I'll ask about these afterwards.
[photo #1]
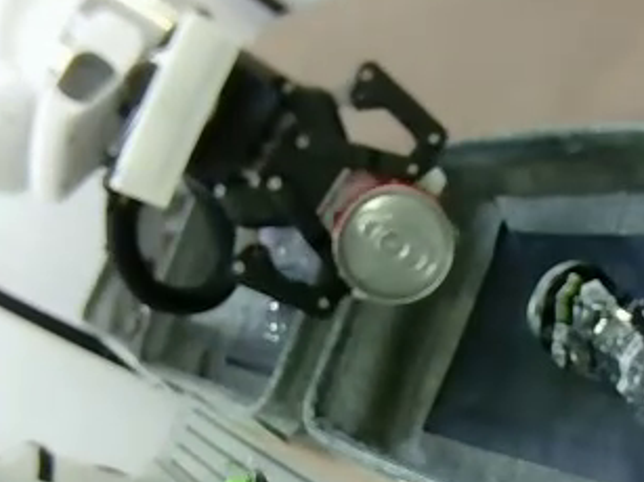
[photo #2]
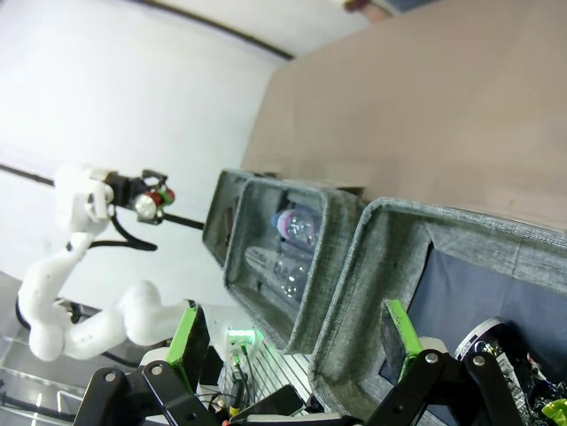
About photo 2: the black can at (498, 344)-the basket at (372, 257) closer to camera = The black can.
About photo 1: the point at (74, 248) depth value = 1597 mm.
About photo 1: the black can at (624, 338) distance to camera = 370 mm.
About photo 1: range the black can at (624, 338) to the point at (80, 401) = 1464 mm.
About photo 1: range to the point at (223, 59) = 300 mm.
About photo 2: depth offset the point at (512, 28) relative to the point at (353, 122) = -269 mm.
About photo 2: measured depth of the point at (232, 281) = 625 mm.
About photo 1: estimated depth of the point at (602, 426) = 400 mm.
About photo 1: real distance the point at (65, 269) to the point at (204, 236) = 871 mm.
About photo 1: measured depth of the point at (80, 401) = 1624 mm.
